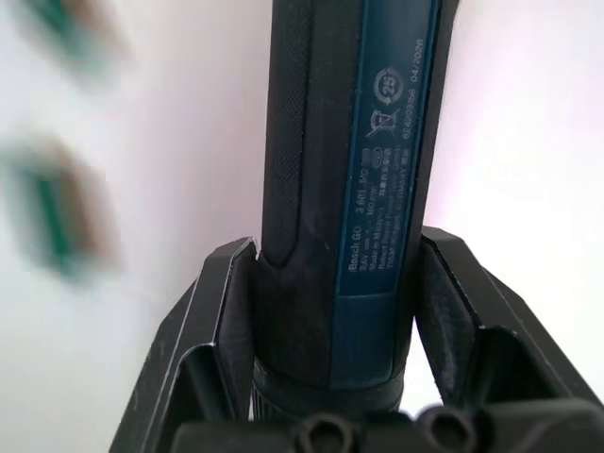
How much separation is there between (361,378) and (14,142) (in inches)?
6.50

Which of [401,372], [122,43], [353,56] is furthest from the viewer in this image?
[122,43]

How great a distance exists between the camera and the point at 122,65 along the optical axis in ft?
0.46

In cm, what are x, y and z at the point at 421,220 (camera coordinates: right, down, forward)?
(2.4, 0.0, 7.5)

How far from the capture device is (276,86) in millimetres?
71

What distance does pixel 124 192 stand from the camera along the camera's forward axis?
0.15 meters

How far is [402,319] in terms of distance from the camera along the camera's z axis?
0.261 feet

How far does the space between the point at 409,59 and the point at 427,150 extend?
0.02 metres

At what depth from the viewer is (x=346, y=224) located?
0.07 meters

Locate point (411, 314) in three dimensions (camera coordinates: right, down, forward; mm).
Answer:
(25, 21, 84)

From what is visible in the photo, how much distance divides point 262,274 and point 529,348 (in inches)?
2.02

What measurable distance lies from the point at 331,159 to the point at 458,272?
32mm

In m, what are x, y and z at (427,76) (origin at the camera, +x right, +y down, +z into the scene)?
(0.022, -0.026, 0.066)

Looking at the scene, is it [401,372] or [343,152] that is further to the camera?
[401,372]

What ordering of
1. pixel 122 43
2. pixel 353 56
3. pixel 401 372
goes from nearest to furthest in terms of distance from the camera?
pixel 353 56 < pixel 401 372 < pixel 122 43

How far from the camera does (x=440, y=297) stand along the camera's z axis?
7.2cm

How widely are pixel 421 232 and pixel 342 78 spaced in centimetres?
3.5

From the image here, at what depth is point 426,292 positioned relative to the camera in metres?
0.08

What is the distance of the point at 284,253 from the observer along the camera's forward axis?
75 millimetres

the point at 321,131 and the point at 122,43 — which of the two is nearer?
the point at 321,131

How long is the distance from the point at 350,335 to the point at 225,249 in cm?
3.4

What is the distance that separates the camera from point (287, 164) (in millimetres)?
71
